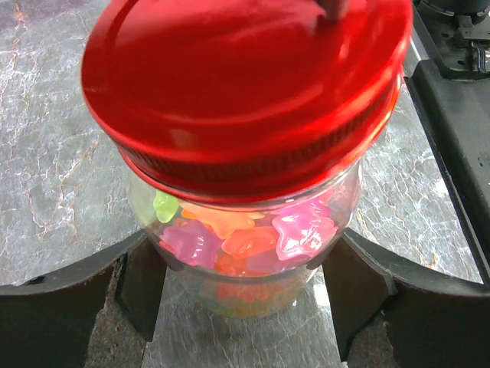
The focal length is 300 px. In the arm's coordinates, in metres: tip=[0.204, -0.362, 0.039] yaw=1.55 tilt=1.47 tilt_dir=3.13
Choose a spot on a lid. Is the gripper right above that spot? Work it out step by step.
Lid: at (230, 101)
Spot straight below the gripper: (248, 246)
Gap right in the image ≈ 0.002 m
Gap up in the image ≈ -0.029 m (measured parallel to the ground, though from here the point appears above the landing spot)
Image right, in the arm's axes = (cos(yaw), sin(yaw)) = (cos(1.55), sin(1.55)) = (0.021, 1.000)
Image up, in the arm's axes = (-sin(yaw), cos(yaw)) = (-1.000, 0.021)
Move = gap right × image right + gap up × image up = 0.002 × (0.021, 1.000) + (-0.029) × (-1.000, 0.021) = (0.029, 0.001) m
New position = tip + move = (0.204, -0.362) + (0.029, 0.001) = (0.233, -0.361) m
Distance to move = √(0.029² + 0.001²) = 0.029 m
Lined up (within 0.02 m)? 0.029 ≥ 0.02, so no
